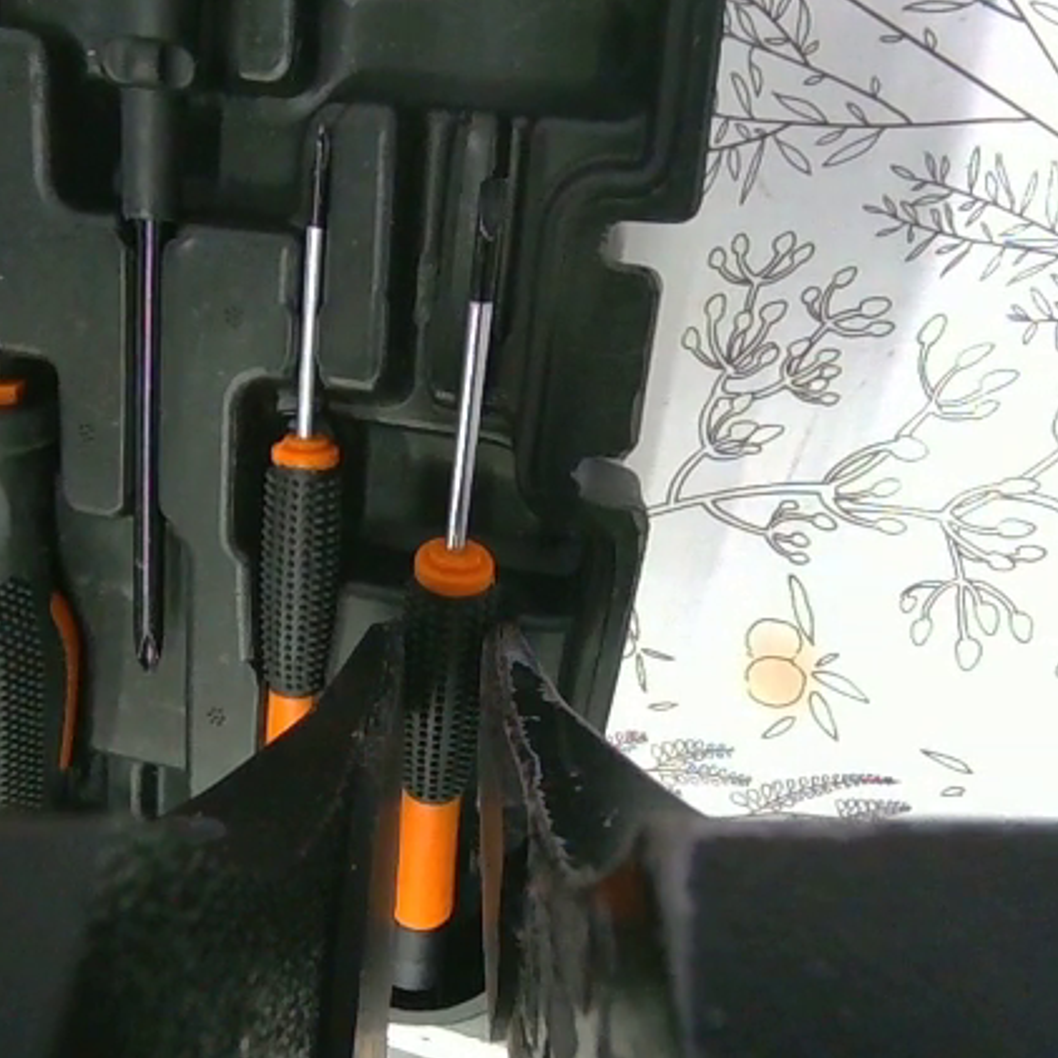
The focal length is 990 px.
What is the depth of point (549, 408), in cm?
14.2
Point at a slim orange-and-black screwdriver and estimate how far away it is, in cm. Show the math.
Pixel: (448, 596)
Edges: (414, 578), (494, 580)
Apparent size = √((494 - 414)² + (580 - 578)²) = 80 px
True size ≈ 1.1 cm
Depth = focal length · true size / apparent size = 990 · 1.1 / 80 = 13.6 cm
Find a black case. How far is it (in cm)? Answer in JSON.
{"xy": [425, 36], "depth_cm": 14.5}
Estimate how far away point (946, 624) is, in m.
0.168
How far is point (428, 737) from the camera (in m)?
0.150
